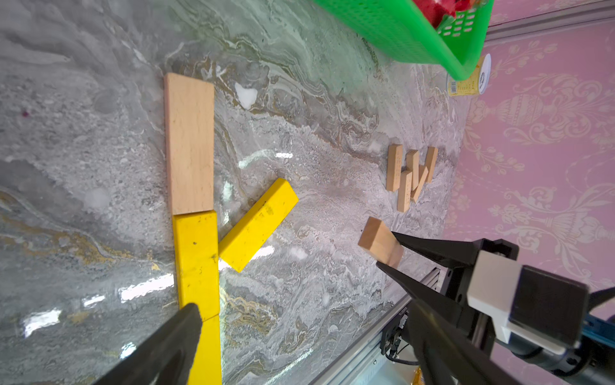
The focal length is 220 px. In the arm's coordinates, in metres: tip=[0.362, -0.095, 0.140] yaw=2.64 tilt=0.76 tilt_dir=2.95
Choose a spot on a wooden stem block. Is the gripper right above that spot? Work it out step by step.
Wooden stem block: pixel (190, 143)
Going straight down, the gripper lands at: (213, 227)
Error right in the picture ≈ -0.010 m
Error up in the picture ≈ 0.063 m
Picture right, in the arm's axes = (cos(yaw), sin(yaw)) = (cos(2.64), sin(2.64)) = (-0.877, 0.481)
Picture up, in the arm's axes = (-sin(yaw), cos(yaw)) = (-0.481, -0.877)
Move = error right × picture right + error up × picture up = -0.010 × (-0.877, 0.481) + 0.063 × (-0.481, -0.877) = (-0.022, -0.060) m
New position = tip + move = (0.362, -0.095) + (-0.022, -0.060) = (0.340, -0.155) m
Length of the move = √((-0.022)² + (-0.060)²) = 0.064 m
Lined up (within 0.02 m)? 0.064 ≥ 0.02, so no
